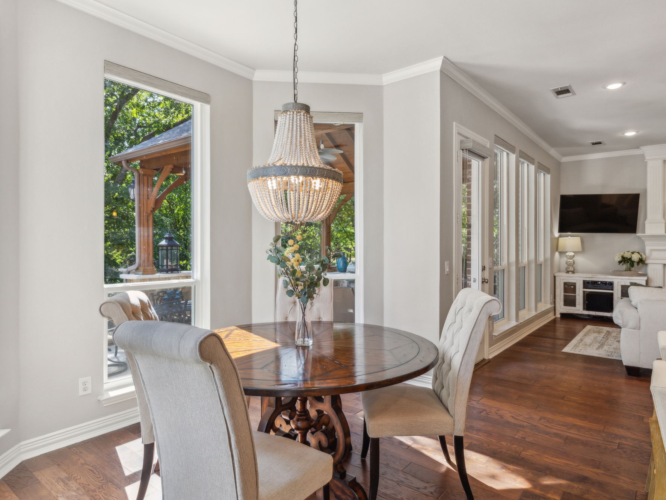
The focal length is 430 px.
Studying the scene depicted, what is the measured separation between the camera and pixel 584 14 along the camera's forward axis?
2822 mm

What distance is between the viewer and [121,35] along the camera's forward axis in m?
2.82

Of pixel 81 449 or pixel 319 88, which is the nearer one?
pixel 81 449

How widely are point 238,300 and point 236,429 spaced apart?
2.43 m

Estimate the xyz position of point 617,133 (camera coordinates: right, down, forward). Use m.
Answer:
(3.88, -1.59, 5.86)

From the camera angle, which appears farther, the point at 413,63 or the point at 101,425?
the point at 413,63

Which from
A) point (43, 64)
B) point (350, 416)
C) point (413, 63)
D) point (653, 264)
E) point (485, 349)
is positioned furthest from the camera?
point (653, 264)

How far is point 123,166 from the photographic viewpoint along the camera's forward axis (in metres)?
2.89

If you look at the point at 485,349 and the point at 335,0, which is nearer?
the point at 335,0

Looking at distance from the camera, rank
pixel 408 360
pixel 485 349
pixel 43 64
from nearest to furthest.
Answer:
pixel 408 360 < pixel 43 64 < pixel 485 349

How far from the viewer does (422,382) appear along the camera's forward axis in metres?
3.59

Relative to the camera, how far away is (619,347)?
5.10 meters

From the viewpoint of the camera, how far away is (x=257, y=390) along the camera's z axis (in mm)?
1557

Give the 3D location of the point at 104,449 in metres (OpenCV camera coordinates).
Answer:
(-1.34, 1.17, 2.50)

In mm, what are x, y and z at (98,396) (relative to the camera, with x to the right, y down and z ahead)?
(-1500, 934, 2710)

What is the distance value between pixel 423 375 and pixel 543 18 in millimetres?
2808

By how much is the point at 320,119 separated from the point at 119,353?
8.02 feet

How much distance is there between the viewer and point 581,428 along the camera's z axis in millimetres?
2838

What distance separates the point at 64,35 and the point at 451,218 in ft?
10.2

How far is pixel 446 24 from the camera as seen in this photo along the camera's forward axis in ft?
9.74

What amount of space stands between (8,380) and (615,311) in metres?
4.87

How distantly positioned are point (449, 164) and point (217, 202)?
6.53 ft

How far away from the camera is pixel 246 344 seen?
7.29 ft
